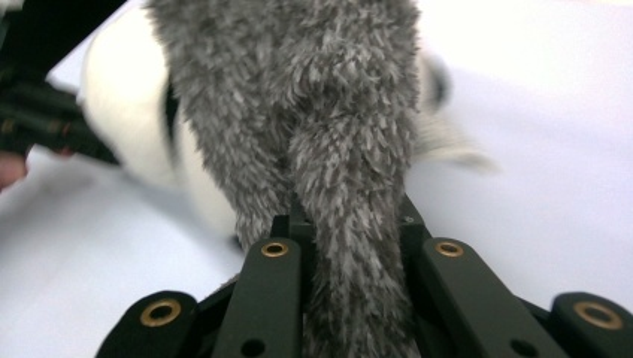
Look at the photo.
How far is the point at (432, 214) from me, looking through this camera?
0.208 metres

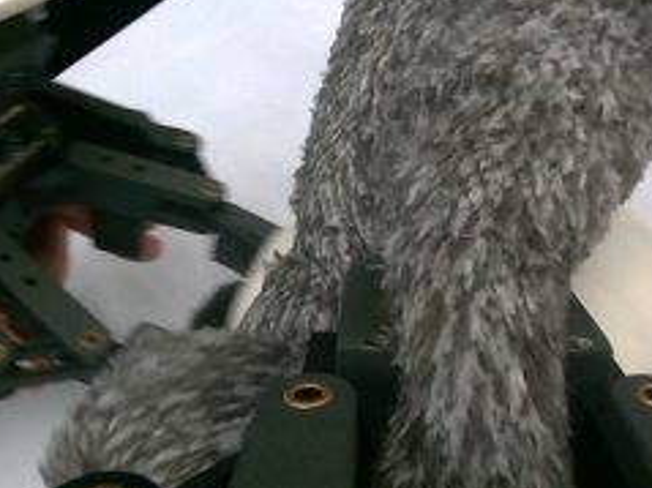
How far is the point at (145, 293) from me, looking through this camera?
0.302 metres

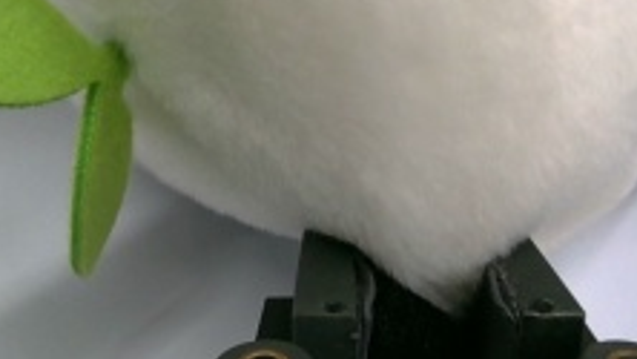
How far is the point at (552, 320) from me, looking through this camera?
0.072 metres

